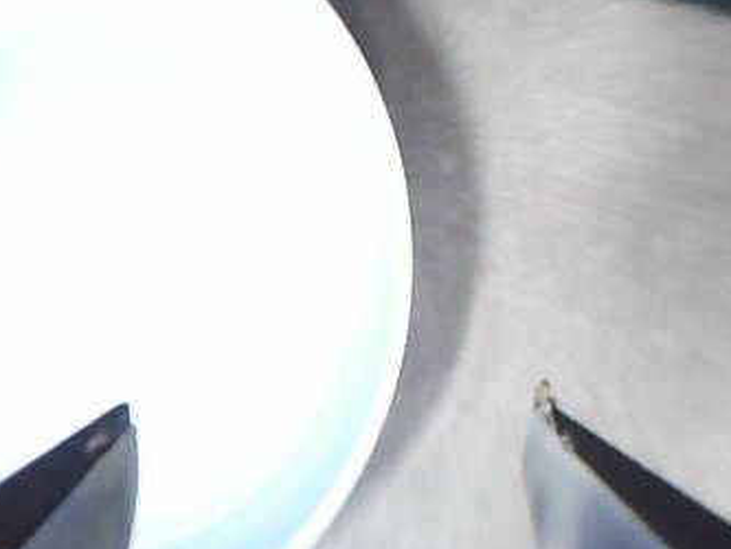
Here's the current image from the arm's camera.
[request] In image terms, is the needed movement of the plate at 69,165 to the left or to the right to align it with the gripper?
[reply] right
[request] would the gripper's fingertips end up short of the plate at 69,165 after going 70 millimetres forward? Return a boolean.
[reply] true
